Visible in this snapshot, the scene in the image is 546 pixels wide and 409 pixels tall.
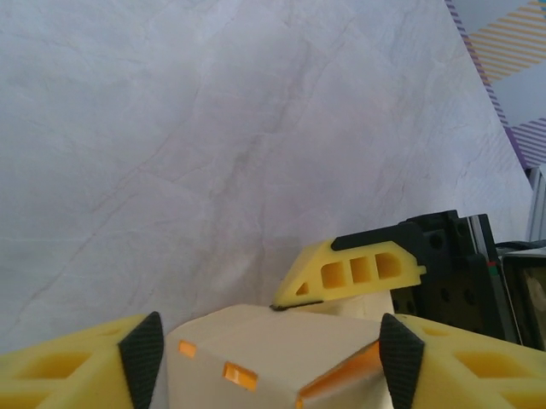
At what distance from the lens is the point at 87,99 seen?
154 millimetres

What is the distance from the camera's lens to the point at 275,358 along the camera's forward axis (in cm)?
10.1

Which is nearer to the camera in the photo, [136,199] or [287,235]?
[136,199]

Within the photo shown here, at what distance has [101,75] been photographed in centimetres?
15.9

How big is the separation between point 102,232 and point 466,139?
0.424 meters

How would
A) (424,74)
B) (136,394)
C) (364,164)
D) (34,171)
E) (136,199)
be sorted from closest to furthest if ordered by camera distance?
(136,394) < (34,171) < (136,199) < (364,164) < (424,74)

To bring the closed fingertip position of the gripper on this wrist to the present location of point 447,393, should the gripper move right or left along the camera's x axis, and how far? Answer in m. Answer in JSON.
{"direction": "right", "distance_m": 0.032}

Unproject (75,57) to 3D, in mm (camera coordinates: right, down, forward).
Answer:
(-89, -69, 153)

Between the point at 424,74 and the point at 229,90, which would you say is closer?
the point at 229,90

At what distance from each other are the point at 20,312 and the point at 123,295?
0.037 metres

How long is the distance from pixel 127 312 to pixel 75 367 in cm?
8.3

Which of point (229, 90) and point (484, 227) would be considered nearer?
point (484, 227)

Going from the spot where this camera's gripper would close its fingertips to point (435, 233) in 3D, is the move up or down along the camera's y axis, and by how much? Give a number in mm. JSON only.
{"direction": "up", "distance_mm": 23}

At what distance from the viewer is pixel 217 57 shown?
0.664 feet

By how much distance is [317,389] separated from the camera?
0.085 meters

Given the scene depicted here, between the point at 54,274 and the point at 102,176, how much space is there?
46 millimetres

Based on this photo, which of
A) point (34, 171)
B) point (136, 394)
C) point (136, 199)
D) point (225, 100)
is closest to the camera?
point (136, 394)

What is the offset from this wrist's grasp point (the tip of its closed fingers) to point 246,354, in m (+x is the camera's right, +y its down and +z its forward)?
(-0.008, 0.013, 0.015)

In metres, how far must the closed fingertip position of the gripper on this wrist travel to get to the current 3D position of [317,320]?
0.041

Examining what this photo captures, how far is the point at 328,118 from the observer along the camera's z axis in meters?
0.256

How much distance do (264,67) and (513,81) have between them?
504 mm

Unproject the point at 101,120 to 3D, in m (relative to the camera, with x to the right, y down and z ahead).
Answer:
(-0.078, -0.040, 0.156)

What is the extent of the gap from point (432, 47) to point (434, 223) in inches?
12.93

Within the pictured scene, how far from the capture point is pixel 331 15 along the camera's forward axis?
28.2cm

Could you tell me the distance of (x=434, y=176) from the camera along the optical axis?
0.343 metres

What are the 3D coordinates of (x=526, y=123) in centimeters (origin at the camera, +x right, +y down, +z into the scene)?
(43.1, -13.6, 55.3)

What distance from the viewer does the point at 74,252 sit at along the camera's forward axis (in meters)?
0.140
